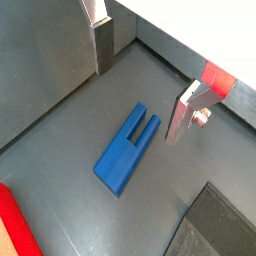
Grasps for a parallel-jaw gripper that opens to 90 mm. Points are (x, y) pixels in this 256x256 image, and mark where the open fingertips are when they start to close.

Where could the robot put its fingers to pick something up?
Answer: [[111, 131], [148, 165]]

